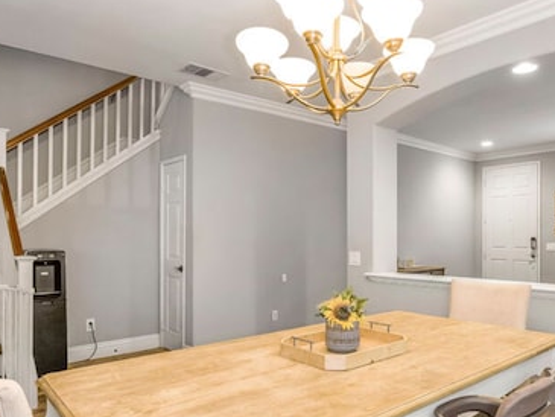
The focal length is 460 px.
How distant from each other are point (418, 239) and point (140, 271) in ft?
12.8

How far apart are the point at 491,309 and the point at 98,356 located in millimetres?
3723

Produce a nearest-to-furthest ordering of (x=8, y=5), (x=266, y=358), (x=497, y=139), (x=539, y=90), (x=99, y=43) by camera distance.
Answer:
(x=266, y=358) → (x=8, y=5) → (x=99, y=43) → (x=539, y=90) → (x=497, y=139)

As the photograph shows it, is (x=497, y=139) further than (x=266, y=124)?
Yes

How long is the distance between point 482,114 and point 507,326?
11.1 feet

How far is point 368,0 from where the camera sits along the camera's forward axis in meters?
1.74

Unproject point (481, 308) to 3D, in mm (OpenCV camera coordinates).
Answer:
(1241, 606, 2637)

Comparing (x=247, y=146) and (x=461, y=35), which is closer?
(x=461, y=35)

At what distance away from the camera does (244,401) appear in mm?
1345

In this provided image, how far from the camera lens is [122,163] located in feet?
16.2

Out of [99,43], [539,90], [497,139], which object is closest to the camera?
[99,43]

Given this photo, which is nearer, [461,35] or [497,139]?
[461,35]

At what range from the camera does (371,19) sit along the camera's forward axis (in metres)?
1.77

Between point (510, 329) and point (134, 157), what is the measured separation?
13.3ft

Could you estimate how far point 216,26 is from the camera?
3215 millimetres

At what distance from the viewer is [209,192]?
176 inches

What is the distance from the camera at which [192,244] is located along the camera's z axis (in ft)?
14.3

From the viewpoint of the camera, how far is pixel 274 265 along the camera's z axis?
4.89 m

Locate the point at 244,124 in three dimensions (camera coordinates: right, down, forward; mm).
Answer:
(-324, -852, 4741)

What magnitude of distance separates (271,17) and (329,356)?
7.57ft

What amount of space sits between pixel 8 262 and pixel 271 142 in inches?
103

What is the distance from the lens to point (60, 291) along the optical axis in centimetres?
401

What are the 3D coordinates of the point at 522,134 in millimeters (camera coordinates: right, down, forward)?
(3396, -1019, 6079)
